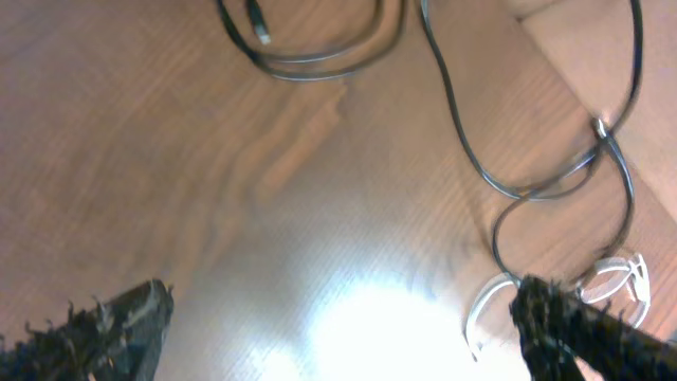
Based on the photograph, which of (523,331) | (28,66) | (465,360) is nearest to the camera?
(523,331)

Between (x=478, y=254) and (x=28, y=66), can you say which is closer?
(x=28, y=66)

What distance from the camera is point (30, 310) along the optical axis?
257 millimetres

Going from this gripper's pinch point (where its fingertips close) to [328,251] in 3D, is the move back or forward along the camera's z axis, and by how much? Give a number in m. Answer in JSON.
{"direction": "forward", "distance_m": 0.203}

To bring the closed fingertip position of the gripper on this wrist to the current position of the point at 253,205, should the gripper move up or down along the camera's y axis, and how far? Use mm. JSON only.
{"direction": "up", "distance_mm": 21}

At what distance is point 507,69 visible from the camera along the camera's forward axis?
312mm

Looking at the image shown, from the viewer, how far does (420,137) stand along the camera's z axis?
30.3 centimetres

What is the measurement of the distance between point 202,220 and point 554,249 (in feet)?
1.108

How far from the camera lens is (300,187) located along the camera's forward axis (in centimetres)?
28.7

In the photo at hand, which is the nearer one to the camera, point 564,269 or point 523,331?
point 523,331

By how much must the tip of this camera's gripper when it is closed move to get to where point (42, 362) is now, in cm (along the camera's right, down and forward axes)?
(-4.9, -0.6, -3.7)

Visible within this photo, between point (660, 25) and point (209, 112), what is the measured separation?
1.351 feet

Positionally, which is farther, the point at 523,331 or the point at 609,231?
the point at 609,231

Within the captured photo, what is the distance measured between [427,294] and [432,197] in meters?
0.092

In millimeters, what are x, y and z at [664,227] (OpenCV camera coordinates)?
(357, 41, 369)

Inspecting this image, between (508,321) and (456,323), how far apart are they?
5.8cm

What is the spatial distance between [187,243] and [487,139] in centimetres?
27.7

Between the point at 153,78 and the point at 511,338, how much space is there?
40.4 cm

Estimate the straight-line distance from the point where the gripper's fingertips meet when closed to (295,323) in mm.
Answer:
224

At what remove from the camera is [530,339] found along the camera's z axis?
0.290ft

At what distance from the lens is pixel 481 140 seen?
1.033ft

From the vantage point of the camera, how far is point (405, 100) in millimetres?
296

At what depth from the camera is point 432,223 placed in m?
0.315

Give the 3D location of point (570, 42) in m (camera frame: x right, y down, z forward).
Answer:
(0.213, -0.132, 0.308)

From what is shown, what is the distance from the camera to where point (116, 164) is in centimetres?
25.8

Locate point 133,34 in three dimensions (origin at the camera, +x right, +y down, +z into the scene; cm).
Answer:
(-14.8, -11.4, 25.0)

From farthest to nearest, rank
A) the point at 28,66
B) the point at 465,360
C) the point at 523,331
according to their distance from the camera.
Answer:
1. the point at 465,360
2. the point at 28,66
3. the point at 523,331
